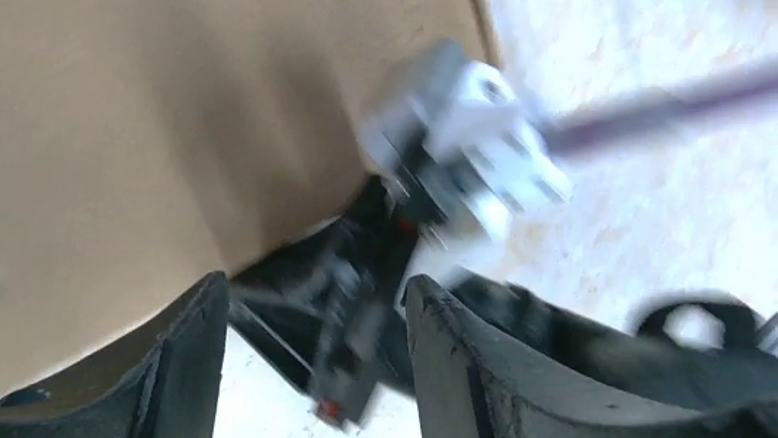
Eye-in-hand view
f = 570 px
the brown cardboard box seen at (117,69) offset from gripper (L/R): 96 mm left
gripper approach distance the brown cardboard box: 138 mm
